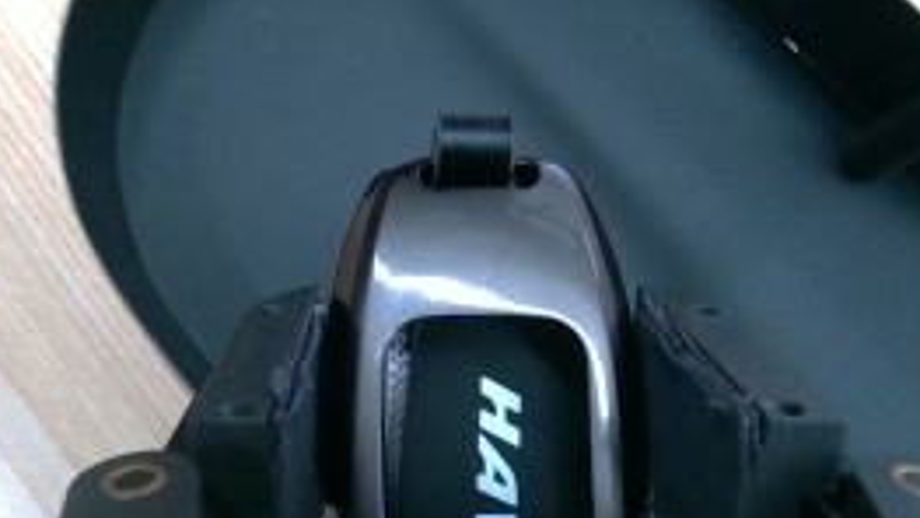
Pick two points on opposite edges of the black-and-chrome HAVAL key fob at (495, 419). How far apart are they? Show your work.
True size ~ 3.4 cm
Endpoints: (327, 419), (620, 419)
Size in the image = 620 - 327 = 293 px
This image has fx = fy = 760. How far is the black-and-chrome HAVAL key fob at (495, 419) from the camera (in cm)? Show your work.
Distance from the camera = focal length * true size / size in the image = 760 * 3.4 / 293 = 8.8 cm
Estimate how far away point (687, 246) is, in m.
0.170
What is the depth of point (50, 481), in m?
0.164
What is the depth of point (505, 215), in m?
0.097
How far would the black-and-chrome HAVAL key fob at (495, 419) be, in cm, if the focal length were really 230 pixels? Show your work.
Distance from the camera = focal length * true size / size in the image = 230 * 3.4 / 293 = 2.7 cm
